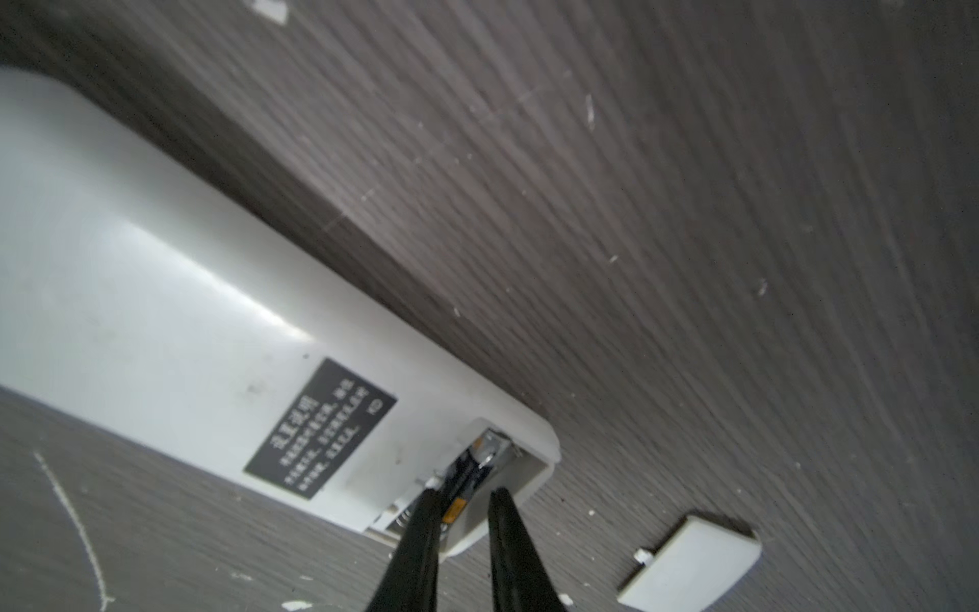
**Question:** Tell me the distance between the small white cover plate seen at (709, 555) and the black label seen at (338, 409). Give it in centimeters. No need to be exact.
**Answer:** That's roughly 14 cm.

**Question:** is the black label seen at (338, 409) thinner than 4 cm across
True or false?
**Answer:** true

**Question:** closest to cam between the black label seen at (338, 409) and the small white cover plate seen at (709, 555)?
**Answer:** The black label.

